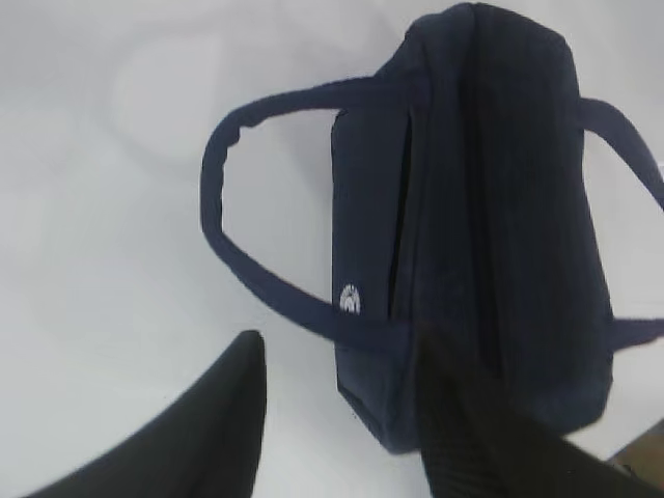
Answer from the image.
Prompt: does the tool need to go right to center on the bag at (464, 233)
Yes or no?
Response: Yes

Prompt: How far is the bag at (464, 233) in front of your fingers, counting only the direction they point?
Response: Approximately 11.7 centimeters

